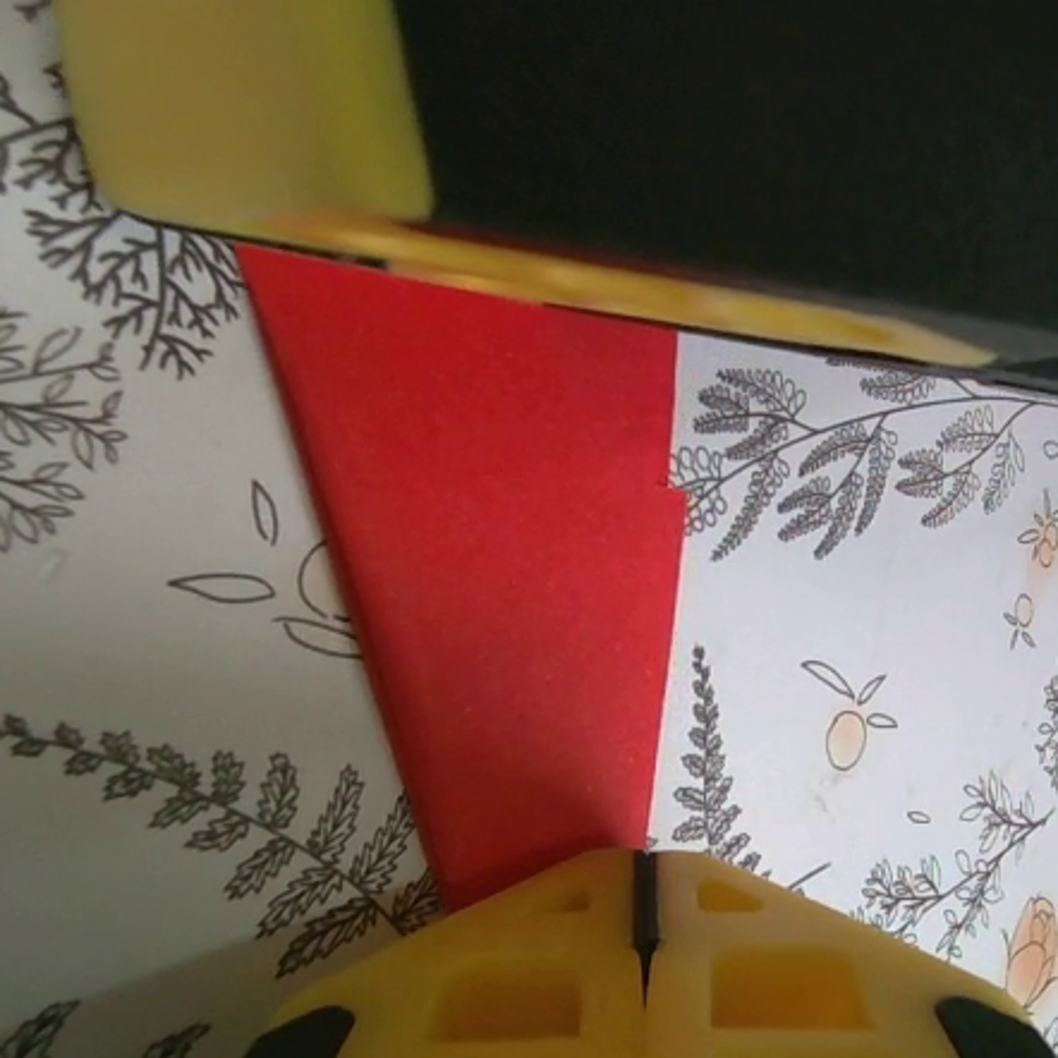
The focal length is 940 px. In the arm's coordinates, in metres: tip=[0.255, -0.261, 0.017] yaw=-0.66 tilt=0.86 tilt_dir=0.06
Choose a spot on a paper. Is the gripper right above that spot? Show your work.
Paper: at (487, 604)
Going straight down, the gripper lands at: (610, 887)
Offset right in the image ≈ -0.016 m
Offset up in the image ≈ 0.029 m
Image right, in the arm's axes = (cos(yaw), sin(yaw)) = (cos(-0.66), sin(-0.66)) = (0.790, -0.613)
Image up, in the arm's axes = (-sin(yaw), cos(yaw)) = (0.613, 0.790)
Move = offset right * image right + offset up * image up = -0.016 * (0.790, -0.613) + 0.029 * (0.613, 0.790) = (0.005, 0.033) m
Target = tip + move = (0.255, -0.261) + (0.005, 0.033) = (0.260, -0.228) m
Distance to move = sqrt(0.005^2 + 0.033^2) = 0.033 m
Lined up (within 0.02 m)? 0.033 >= 0.02, so no
